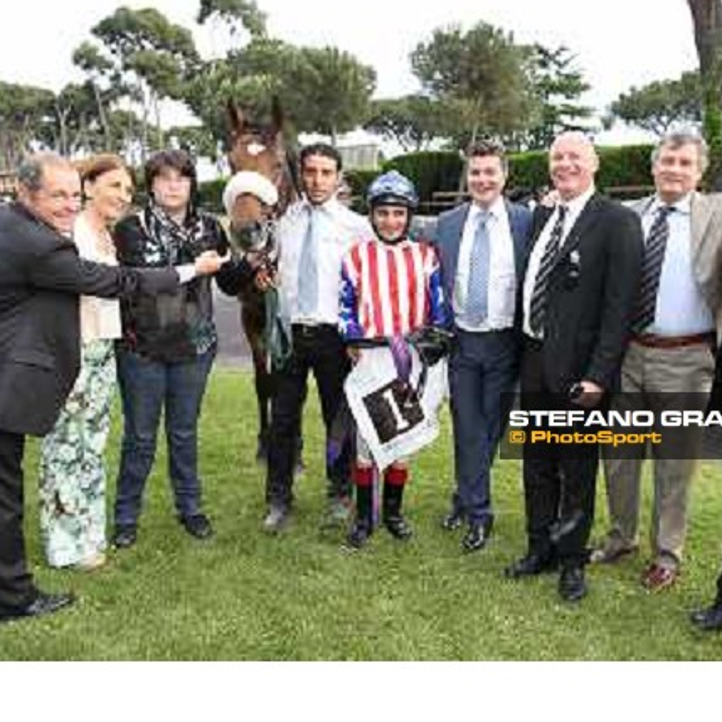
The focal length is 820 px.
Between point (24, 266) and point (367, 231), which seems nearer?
point (24, 266)

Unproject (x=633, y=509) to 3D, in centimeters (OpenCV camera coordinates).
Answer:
(121, 66, 365)

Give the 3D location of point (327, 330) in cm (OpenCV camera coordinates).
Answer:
(-15, -14, 373)

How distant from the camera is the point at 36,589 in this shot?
3186 mm

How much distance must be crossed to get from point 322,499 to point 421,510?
56 centimetres

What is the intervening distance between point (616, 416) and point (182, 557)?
196 cm

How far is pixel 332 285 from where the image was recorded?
3.71 metres

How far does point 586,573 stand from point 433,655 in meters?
0.96

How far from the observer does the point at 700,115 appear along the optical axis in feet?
29.7

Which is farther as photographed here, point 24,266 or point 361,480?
point 361,480

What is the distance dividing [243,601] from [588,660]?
131 cm

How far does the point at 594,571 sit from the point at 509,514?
0.73 metres

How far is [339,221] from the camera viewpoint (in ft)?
12.3

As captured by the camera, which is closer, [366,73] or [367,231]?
[367,231]

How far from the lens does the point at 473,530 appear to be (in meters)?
3.75

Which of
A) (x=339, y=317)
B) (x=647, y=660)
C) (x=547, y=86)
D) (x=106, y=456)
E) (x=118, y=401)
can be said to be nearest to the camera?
(x=647, y=660)

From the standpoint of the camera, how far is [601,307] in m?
3.01

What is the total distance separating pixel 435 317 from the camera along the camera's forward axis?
11.7 ft

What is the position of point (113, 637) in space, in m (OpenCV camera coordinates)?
(-0.87, 0.98, 3.01)

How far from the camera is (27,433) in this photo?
2965 millimetres

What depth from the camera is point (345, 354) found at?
3.80 m

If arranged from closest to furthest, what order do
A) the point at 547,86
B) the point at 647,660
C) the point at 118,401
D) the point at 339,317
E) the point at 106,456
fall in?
the point at 647,660, the point at 339,317, the point at 106,456, the point at 118,401, the point at 547,86

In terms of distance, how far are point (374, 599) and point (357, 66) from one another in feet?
16.4
